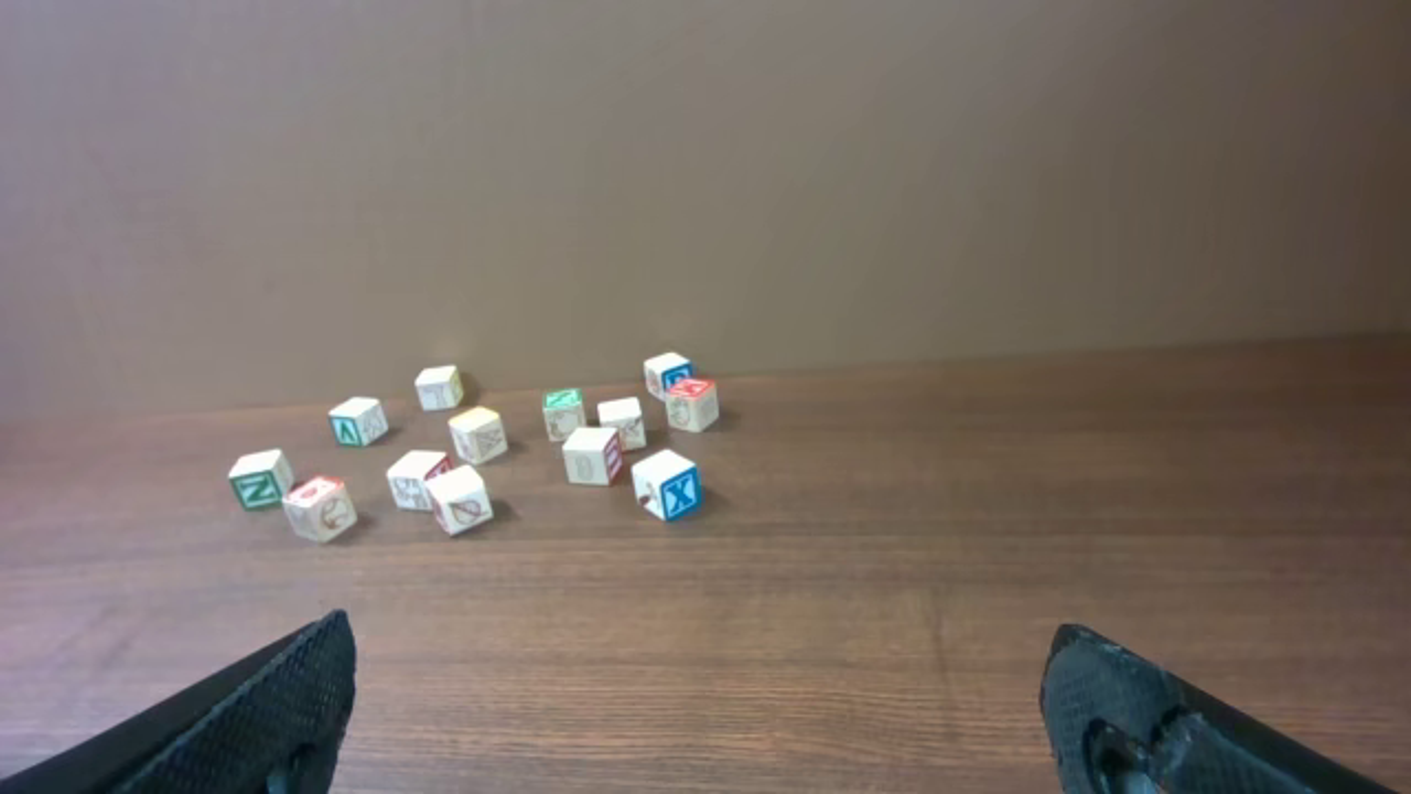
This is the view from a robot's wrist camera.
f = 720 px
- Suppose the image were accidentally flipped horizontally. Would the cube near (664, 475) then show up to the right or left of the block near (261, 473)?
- Left
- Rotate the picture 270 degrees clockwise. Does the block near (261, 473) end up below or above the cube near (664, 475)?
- Below
